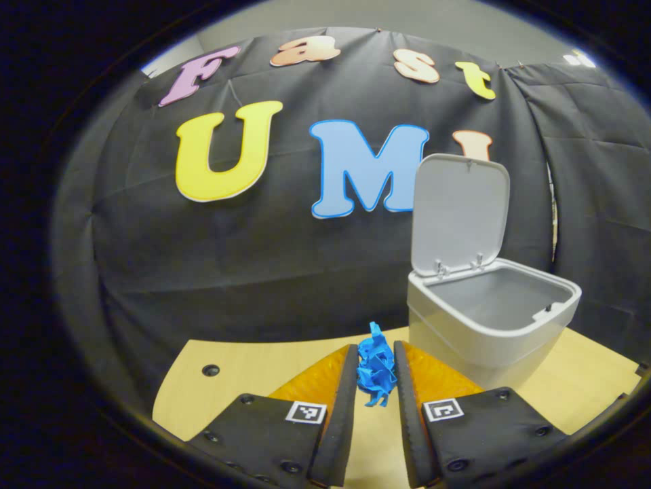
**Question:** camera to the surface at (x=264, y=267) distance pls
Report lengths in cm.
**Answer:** 61.7 cm

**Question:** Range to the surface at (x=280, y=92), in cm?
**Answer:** 51.6 cm

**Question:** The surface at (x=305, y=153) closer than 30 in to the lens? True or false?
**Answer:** true

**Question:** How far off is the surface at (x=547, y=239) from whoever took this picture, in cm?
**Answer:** 61.0 cm

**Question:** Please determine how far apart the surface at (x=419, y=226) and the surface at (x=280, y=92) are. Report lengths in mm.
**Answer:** 629 mm

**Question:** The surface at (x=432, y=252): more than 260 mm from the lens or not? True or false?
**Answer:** true

